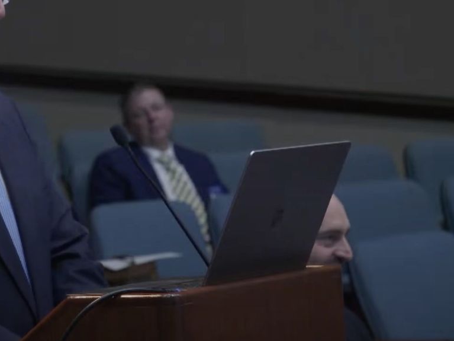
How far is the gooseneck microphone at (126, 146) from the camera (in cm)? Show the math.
Edges: (113, 125), (209, 261)
True span across the line of sight: about 29.8 cm
Span in the image = sqrt((209 - 113)^2 + (261 - 125)^2) = 166 px
Focal length: about 2170 px
Distance from the camera = focal length * true span / span in the image = 2170 * 29.8 / 166 = 389.6 cm
